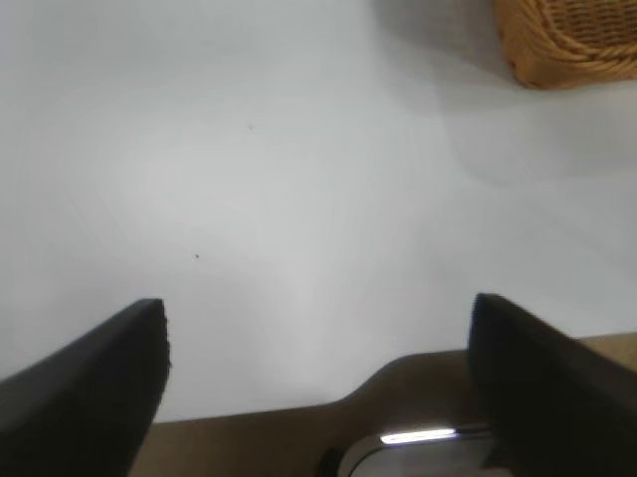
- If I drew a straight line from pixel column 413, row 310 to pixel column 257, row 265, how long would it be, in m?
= 0.104
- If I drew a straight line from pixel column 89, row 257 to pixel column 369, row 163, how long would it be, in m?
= 0.192
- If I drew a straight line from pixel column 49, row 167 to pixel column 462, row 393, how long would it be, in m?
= 0.304
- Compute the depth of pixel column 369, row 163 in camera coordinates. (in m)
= 0.353
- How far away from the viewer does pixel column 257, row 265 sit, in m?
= 0.330
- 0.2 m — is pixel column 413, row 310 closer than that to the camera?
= no
